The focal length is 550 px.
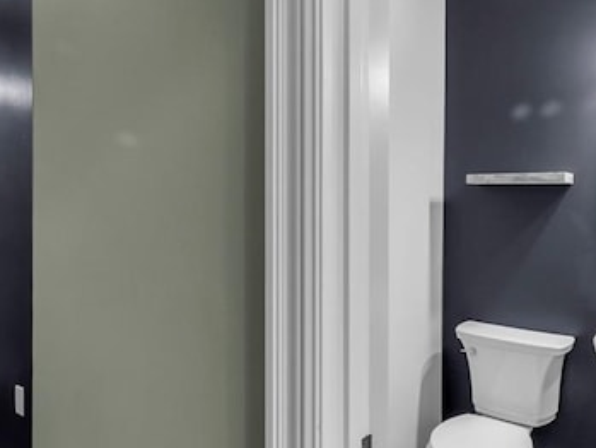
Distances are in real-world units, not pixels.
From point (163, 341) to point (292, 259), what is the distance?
1.19 ft

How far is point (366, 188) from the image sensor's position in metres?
0.78

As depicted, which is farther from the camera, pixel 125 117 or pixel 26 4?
pixel 26 4

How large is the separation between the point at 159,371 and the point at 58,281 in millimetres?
407

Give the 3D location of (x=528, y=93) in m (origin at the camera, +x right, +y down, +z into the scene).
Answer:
(0.95, -0.54, 2.19)

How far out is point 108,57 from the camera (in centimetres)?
111

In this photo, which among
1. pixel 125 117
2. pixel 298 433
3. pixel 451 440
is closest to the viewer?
pixel 298 433

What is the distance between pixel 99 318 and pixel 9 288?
1.54 m

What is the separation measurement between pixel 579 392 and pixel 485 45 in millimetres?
1474

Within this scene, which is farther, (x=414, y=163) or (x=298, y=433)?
(x=414, y=163)

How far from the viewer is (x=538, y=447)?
2.23 m

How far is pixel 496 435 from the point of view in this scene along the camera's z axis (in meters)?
1.87

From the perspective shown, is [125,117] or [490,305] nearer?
[125,117]

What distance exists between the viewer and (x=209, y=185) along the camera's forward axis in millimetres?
911

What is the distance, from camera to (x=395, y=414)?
2191 millimetres

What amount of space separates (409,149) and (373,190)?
1.48 m

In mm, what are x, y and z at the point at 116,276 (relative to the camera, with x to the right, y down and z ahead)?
(-345, 99, 1101)

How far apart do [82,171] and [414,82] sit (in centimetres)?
148

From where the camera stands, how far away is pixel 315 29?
28.6 inches

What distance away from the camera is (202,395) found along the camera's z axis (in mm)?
928

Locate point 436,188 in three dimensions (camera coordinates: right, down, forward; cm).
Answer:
(62, -16, 240)

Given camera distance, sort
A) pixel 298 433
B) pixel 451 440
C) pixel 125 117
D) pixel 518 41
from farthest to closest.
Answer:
1. pixel 518 41
2. pixel 451 440
3. pixel 125 117
4. pixel 298 433

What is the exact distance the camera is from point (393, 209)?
212 centimetres
